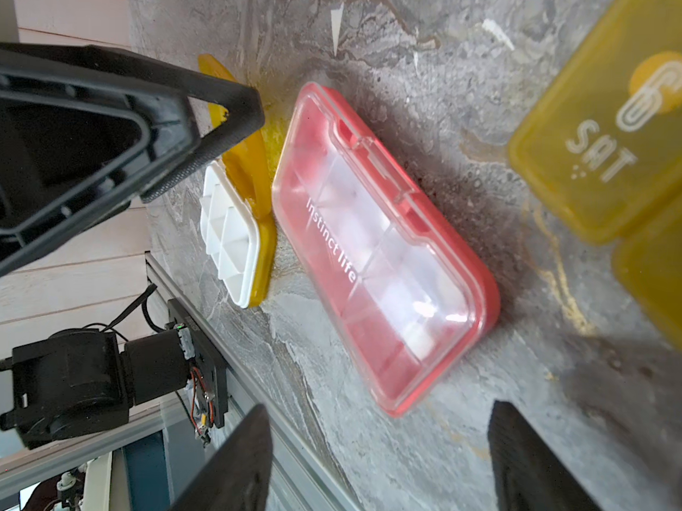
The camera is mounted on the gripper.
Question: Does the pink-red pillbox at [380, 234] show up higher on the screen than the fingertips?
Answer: Yes.

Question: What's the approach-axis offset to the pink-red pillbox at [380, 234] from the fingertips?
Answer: 4.5cm more.

